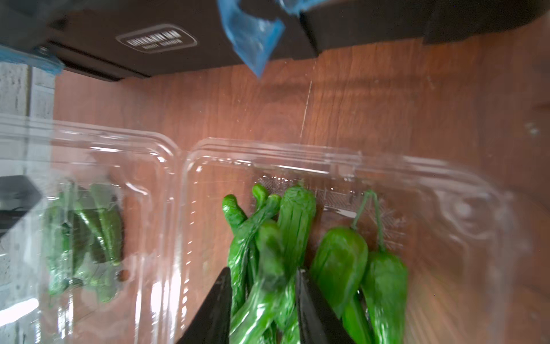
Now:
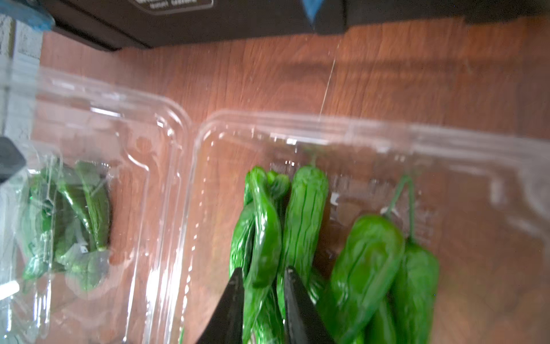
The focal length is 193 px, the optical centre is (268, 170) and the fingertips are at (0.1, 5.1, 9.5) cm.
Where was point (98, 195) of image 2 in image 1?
[111, 215]
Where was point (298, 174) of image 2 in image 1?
[285, 195]
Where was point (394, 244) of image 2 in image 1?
[356, 253]
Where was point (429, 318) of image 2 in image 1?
[399, 320]
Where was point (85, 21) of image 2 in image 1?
[90, 61]
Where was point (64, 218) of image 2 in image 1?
[81, 238]
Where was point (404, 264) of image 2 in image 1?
[371, 270]
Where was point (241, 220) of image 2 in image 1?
[237, 238]
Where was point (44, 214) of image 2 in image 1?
[63, 235]
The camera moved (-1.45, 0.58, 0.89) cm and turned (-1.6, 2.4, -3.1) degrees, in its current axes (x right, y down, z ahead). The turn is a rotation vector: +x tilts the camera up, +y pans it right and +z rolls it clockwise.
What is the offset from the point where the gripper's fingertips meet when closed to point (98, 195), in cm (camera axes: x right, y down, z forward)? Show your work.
Same point in image 1: (111, 215)
Lens distortion: small
With the camera's turn undone = (111, 215) rotated by (1.6, -2.4, 3.1) degrees = (96, 202)
Parallax in y = 202 - 195 = 7 px, too small to triangulate
Depth: about 21.8 cm
Right of the camera = (x - centre x) * depth / focal length = (98 - 268) * 21.8 / 193 = -19.2 cm
Down from the camera = (y - centre y) * depth / focal length = (195 - 170) * 21.8 / 193 = 2.8 cm
From the fingertips = (right, down, depth) - fingertips = (-19.2, 2.8, 21.8) - (0.1, 5.1, 9.5) = (-19.3, -2.3, 12.3) cm
Between the fingers? no
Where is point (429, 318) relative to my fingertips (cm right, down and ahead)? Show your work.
Same point in image 1: (399, 320)
Lens distortion: small
With the camera's turn undone = (399, 320) rotated by (1.6, -2.4, 3.1) degrees = (377, 314)
Parallax in x = 377 - 429 = -52 px
Pixels from centre = 377 - 268 = 109 px
Depth = (focal length * move right - pixels from centre * move ahead) / parallax = (193 * (-1.45) - 109 * 0.89) / (-52) = (-279.85 - 97.01) / (-52) = -376.86 / (-52) = 7.2 cm
Right of the camera: about 6.1 cm
Down from the camera: about 5.2 cm
From the fingertips = (right, down, depth) - fingertips = (6.1, 5.2, 7.2) - (0.1, 5.1, 9.5) = (6.0, 0.1, -2.3) cm
Between the fingers? no
